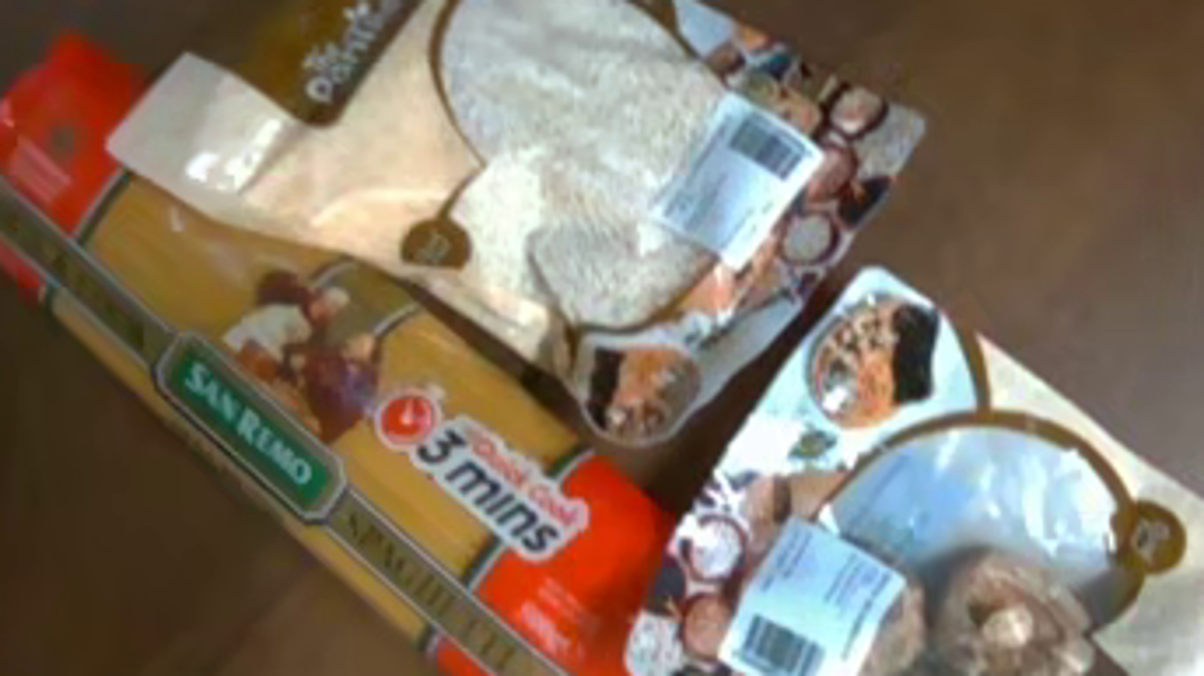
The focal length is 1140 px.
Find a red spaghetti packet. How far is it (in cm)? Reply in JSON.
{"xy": [446, 495], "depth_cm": 35.5}
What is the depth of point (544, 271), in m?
0.384
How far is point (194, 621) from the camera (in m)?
0.397
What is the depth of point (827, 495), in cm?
35.4
